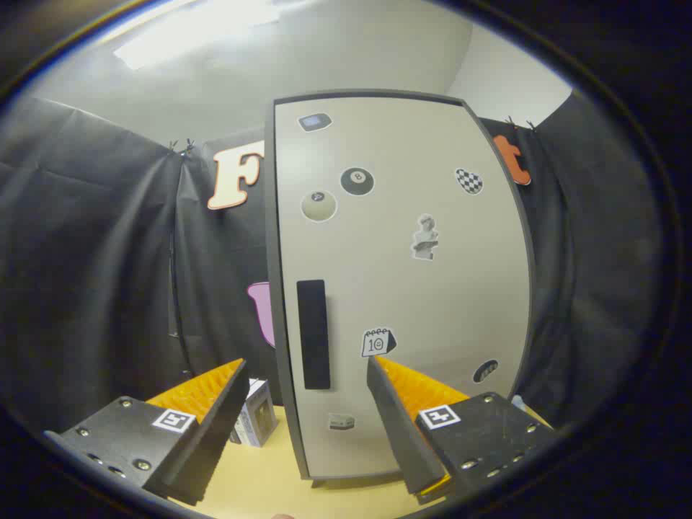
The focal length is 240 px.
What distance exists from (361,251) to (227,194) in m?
0.840

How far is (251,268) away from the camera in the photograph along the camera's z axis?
0.868 meters

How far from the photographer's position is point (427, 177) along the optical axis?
29.9 cm

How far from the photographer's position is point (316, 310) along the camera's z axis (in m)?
0.267

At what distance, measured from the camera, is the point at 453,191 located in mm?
296

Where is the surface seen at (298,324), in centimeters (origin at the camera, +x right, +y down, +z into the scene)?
(-5.6, 9.2, 27.4)

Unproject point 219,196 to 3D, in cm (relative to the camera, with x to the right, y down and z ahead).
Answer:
(-53.2, -32.1, 87.9)

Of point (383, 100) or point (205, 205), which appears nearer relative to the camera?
point (383, 100)

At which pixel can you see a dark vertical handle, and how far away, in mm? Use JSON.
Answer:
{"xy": [313, 334], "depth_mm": 264}

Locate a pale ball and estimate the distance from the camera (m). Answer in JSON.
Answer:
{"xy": [318, 205], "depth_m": 0.296}

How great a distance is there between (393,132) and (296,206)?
0.204 meters

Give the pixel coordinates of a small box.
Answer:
[256,420]

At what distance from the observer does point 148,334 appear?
682mm

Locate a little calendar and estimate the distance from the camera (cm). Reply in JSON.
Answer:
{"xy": [377, 343], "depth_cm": 27.0}

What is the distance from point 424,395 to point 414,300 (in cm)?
19.2

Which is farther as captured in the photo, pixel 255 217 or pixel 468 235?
pixel 255 217

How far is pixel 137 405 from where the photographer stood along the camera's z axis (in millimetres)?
45

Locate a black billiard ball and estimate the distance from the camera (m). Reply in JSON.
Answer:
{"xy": [357, 180], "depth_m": 0.300}

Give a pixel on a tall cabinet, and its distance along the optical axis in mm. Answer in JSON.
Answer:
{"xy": [399, 288], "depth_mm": 279}

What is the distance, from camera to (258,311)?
0.848m

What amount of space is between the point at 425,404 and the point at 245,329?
91.9cm

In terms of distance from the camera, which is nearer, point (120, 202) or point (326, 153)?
point (326, 153)

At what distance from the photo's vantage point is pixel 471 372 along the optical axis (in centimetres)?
26.1
